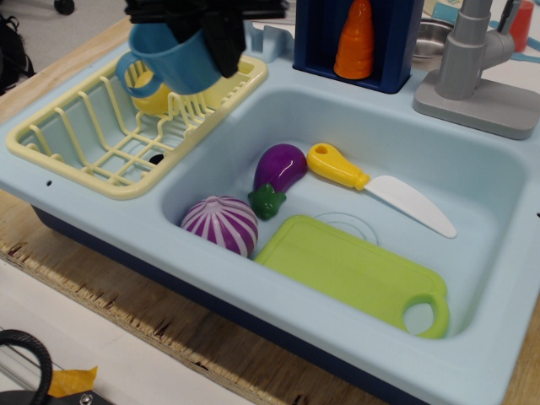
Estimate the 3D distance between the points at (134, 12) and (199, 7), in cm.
4.6
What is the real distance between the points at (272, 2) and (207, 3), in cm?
4.1
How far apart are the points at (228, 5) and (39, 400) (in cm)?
23.9
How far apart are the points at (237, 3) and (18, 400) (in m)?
0.25
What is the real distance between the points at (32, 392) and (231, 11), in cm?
23.6
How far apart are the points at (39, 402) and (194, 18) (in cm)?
23.1
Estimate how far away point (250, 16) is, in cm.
29.5
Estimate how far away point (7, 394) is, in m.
0.27
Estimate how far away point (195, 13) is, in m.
0.30
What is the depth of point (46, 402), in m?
0.27
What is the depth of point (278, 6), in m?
0.29
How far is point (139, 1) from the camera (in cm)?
31.9
